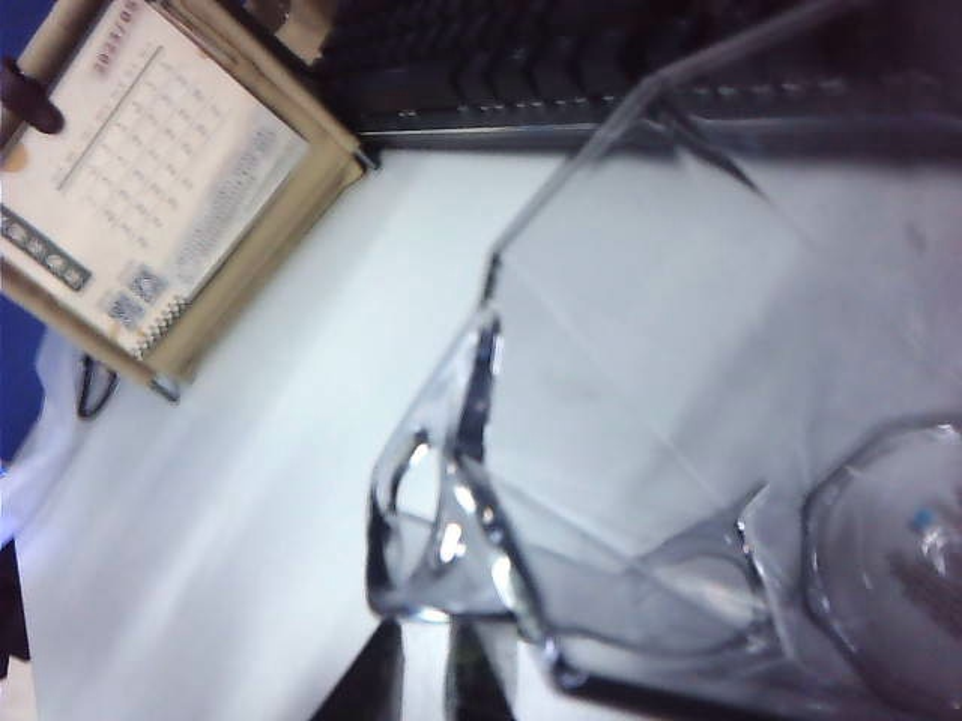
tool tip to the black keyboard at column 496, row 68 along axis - 21.6 cm
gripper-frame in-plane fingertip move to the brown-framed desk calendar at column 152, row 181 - left by 17.8 cm / down by 3.0 cm
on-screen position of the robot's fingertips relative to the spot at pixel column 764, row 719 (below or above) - above
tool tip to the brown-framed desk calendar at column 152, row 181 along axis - 29.8 cm
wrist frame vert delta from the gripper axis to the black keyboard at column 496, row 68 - up by 4.0 cm
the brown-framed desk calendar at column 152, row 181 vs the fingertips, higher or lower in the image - higher
